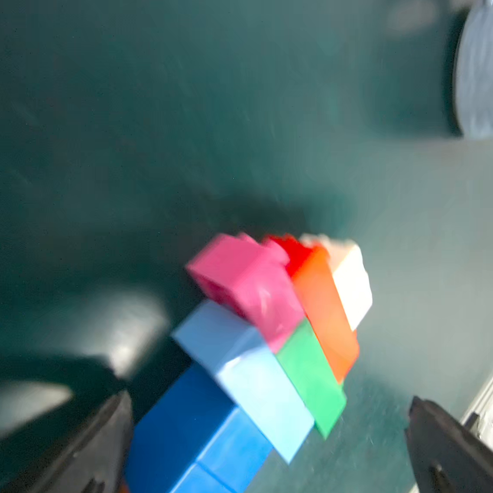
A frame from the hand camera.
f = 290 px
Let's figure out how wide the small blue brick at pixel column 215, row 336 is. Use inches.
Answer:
0.7 in
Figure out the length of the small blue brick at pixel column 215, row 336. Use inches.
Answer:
2.5 in
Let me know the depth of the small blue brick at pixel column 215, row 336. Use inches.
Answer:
3.9 in
